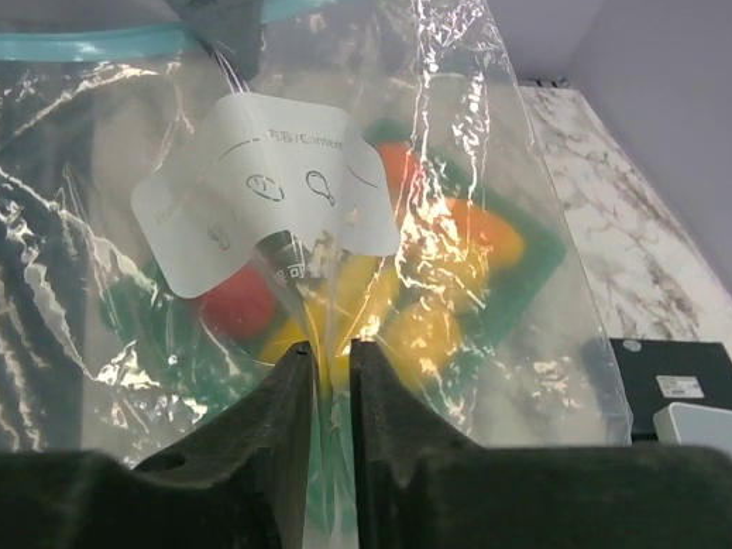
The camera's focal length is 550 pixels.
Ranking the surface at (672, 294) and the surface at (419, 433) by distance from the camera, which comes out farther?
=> The surface at (672, 294).
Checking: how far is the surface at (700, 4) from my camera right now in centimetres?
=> ~69.8 cm.
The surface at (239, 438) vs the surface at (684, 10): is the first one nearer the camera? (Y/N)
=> Y.
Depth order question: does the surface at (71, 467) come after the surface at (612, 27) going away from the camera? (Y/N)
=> N.
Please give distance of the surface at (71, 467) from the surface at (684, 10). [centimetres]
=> ~88.4 cm.
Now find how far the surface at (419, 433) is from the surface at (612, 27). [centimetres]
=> ~92.2 cm.
